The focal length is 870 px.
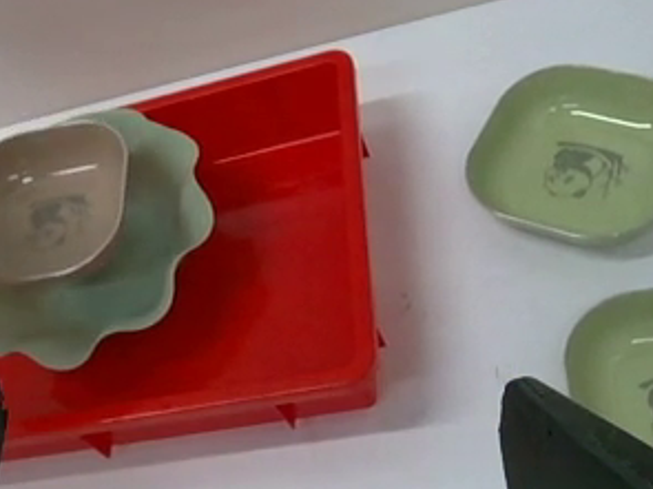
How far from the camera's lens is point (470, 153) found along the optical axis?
25.78 inches

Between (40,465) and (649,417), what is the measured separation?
43.6 centimetres

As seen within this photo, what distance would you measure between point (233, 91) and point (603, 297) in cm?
32.5

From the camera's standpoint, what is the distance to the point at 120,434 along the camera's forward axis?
2.021 ft

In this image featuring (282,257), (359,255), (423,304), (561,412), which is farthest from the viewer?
(282,257)

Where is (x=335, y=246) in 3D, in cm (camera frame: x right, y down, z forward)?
(0.6, 0.2, 67.7)

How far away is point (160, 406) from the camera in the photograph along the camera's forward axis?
1.831 ft

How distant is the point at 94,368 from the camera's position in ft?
2.232

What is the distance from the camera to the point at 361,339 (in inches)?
21.24

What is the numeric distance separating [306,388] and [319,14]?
1.272ft

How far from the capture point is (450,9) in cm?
78.5

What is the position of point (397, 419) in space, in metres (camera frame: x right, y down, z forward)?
(0.047, 0.118, 0.586)

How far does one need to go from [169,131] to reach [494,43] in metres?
0.284

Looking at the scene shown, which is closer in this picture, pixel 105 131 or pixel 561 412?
pixel 561 412

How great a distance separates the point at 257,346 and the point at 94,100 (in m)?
0.358

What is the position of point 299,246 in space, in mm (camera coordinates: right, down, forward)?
(-22, 2, 688)

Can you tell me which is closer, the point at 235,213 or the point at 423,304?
the point at 423,304

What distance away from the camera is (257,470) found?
1.951 ft

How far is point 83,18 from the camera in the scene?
2.548 ft

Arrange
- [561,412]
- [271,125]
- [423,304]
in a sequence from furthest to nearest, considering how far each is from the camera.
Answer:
[271,125] → [423,304] → [561,412]

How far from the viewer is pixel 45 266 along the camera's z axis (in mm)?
658

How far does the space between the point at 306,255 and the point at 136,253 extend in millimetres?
131
